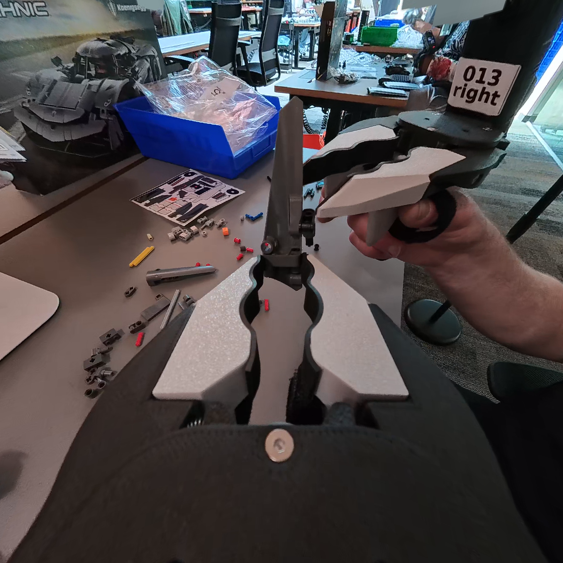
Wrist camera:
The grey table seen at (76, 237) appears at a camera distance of 37 centimetres.
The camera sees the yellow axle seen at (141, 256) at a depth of 34 centimetres.
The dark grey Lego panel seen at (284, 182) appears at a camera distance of 13 centimetres.
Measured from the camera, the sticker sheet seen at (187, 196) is 44 centimetres away.
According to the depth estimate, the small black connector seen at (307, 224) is 13 centimetres from the camera.
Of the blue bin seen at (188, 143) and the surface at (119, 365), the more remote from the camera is the blue bin seen at (188, 143).
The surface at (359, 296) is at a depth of 10 centimetres.
